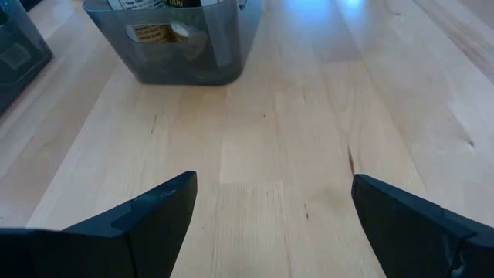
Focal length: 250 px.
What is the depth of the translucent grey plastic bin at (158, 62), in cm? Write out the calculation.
Real span ~ 14.5 cm
Opposite edges: (109, 42), (252, 42)
Span in the image = 252 - 109 = 143 px
Depth = focal length * real span / span in the image = 250 * 14.5 / 143 = 25.3 cm
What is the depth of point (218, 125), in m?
0.22
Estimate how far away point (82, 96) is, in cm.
26.5
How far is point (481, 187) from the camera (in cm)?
15.8
